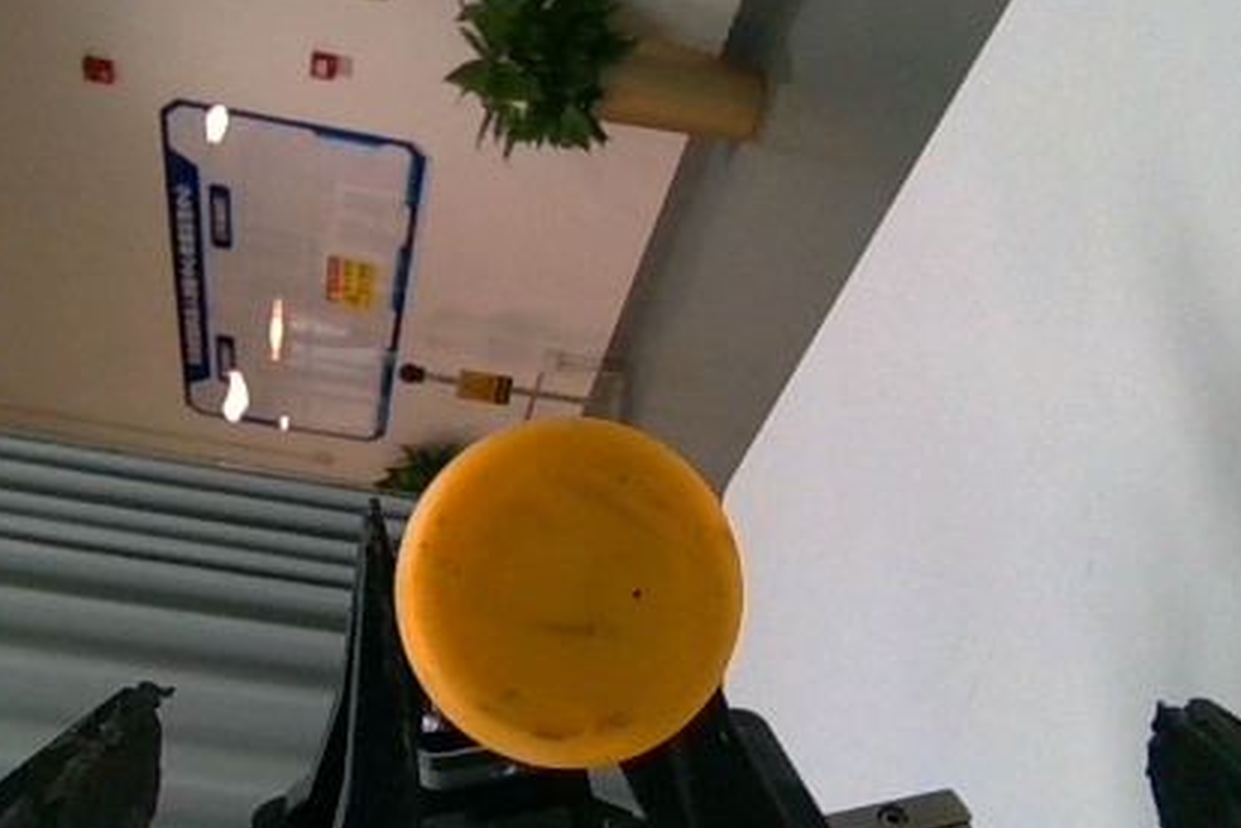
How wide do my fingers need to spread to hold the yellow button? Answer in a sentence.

In reality, the yellow button is 37 mm wide.

